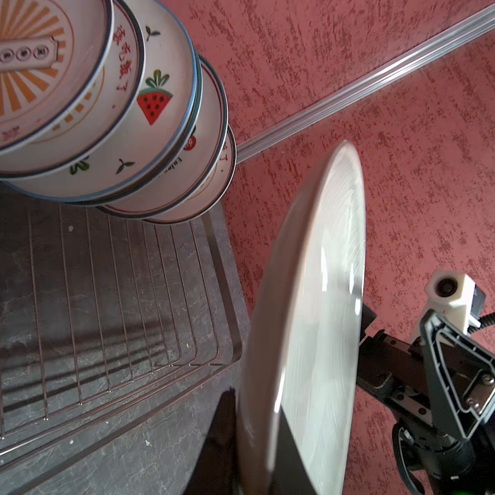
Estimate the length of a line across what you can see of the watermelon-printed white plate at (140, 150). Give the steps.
Physical size ≈ 17.9 cm
Opposite edges: (72, 202), (184, 27)
Size in pixels = √((184 − 72)² + (202 − 27)²) = 208 px
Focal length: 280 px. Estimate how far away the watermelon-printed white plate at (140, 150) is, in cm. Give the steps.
Depth = focal length × physical size / size in pixels = 280 × 17.9 / 208 = 24.1 cm
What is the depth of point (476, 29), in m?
0.633
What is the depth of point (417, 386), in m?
0.243
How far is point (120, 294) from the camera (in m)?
0.350
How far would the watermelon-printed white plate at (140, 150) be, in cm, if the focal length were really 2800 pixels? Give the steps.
Depth = focal length × physical size / size in pixels = 2800 × 17.9 / 208 = 241.0 cm
